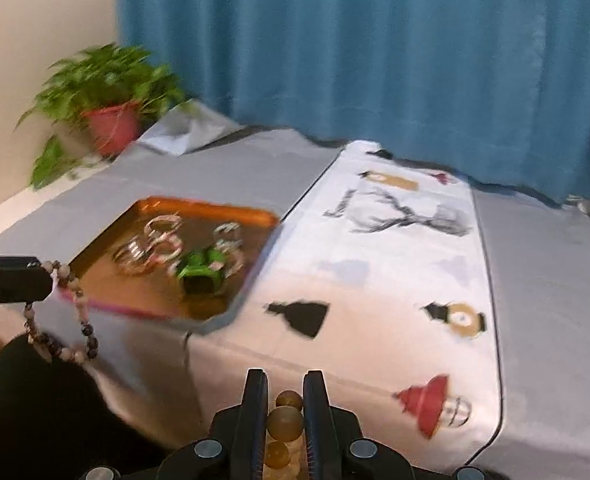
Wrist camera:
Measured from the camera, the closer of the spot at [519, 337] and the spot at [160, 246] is the spot at [519, 337].
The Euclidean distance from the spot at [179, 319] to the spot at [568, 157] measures 824 millimetres.
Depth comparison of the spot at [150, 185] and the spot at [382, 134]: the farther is the spot at [382, 134].
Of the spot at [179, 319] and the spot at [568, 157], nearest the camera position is the spot at [179, 319].
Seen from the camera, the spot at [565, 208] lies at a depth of 691 millimetres.
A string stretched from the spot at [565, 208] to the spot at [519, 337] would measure 578 millimetres.
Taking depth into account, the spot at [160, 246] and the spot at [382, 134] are 590 millimetres apart.
